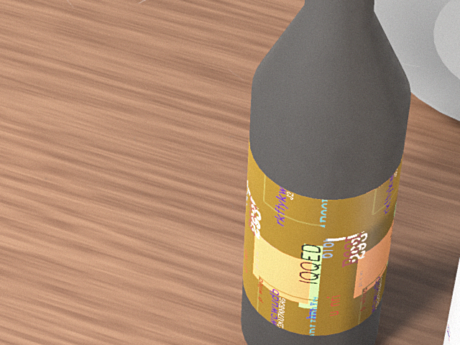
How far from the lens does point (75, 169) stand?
107.5 cm

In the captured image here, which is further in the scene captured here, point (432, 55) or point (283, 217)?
point (432, 55)

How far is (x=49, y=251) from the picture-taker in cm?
103.4

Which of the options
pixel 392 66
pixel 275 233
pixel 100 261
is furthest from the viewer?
pixel 100 261

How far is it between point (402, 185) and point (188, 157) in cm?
12.8

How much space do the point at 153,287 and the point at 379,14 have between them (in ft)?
0.813

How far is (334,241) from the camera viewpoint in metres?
0.891

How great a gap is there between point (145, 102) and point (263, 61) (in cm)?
25.7

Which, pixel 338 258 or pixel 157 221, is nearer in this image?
pixel 338 258

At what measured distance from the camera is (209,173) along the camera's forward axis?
1.075 m

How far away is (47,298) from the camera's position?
1.012 metres

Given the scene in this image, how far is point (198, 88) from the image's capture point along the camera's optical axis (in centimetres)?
112.1

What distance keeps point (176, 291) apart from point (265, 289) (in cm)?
9.2

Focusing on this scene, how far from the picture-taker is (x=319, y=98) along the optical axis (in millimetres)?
830

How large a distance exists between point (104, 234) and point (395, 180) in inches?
8.65

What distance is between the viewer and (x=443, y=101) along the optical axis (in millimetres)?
1098

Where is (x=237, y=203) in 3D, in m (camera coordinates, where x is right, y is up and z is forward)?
(0.004, -0.018, 1.061)

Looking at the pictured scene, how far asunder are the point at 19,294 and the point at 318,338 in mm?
175

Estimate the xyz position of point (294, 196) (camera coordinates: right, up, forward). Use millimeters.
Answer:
(31, -12, 871)

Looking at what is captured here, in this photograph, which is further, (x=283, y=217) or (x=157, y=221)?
(x=157, y=221)

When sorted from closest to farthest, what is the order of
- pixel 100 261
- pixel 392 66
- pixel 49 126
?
pixel 392 66 → pixel 100 261 → pixel 49 126

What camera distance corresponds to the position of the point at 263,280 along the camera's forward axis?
936mm

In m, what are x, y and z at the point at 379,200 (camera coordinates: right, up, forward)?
(0.072, -0.014, 0.883)
